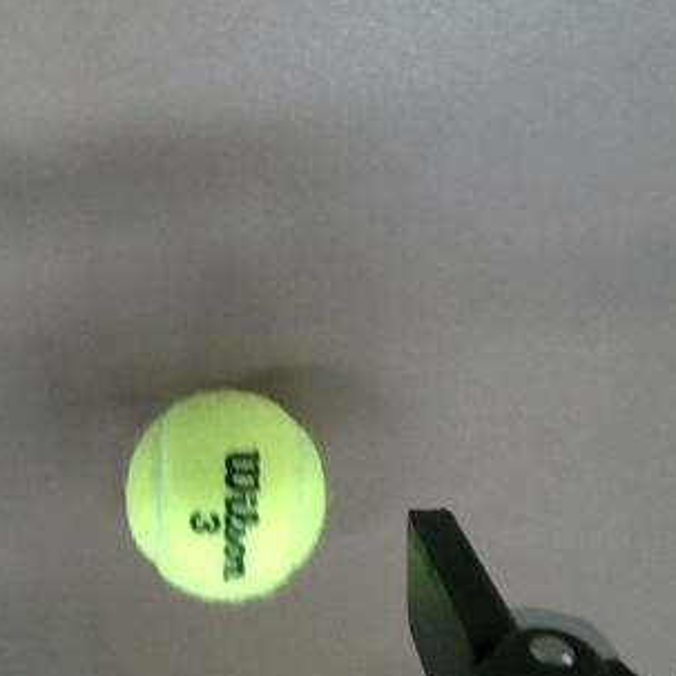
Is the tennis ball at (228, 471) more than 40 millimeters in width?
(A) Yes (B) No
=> A
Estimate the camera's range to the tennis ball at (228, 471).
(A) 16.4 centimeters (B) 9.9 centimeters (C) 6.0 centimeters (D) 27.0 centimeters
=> D
